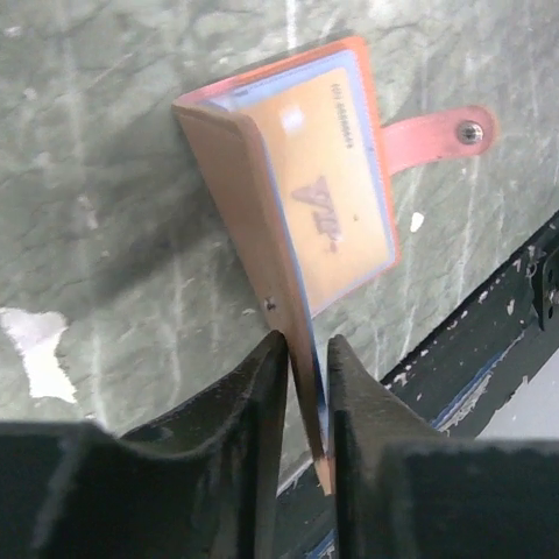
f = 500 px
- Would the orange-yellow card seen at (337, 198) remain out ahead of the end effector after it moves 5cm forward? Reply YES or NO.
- YES
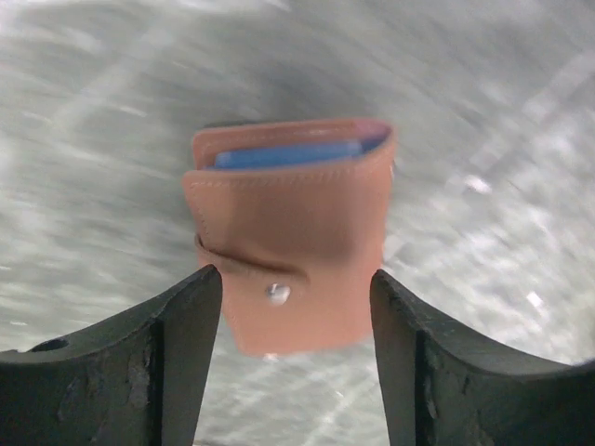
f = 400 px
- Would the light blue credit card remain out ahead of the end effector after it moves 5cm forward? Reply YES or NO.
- NO
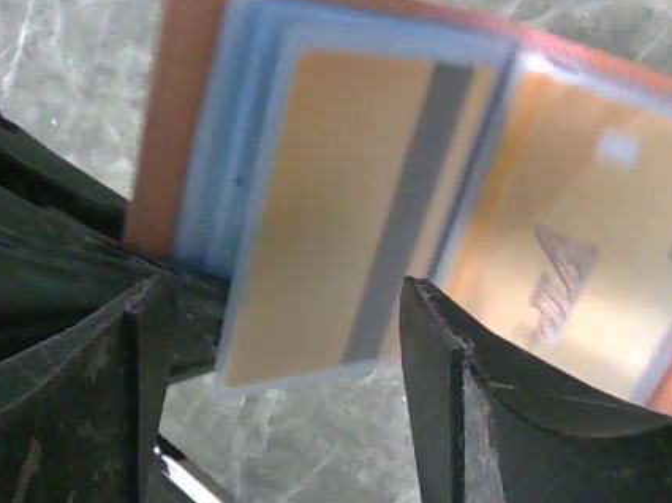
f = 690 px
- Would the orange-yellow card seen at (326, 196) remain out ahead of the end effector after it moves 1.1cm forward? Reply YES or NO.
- YES
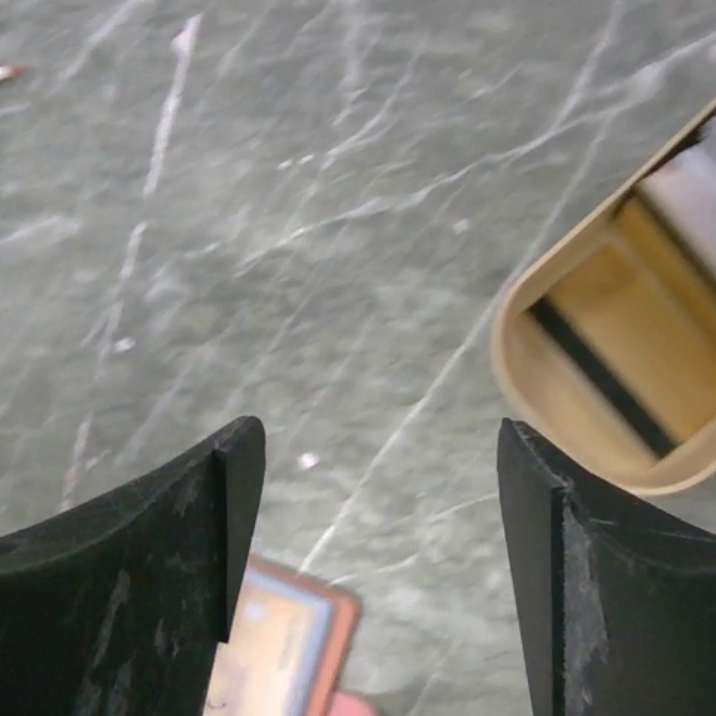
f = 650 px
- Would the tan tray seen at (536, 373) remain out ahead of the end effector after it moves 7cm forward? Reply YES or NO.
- YES
